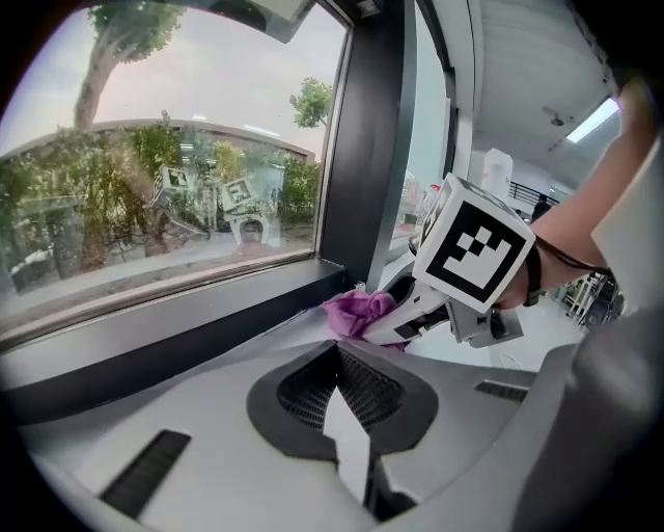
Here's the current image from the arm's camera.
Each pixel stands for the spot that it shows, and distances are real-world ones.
**What's the distance between the point at (273, 142) and the point at (194, 271)?**
roughly 22.2 cm

**What's the distance between the point at (211, 212) and the point at (434, 306)?**
roughly 27.1 cm

**What's the distance between the point at (239, 165) and the point at (343, 238)?**
roughly 21.5 cm

**Camera distance of the point at (273, 142)?**
roughly 19.5 cm

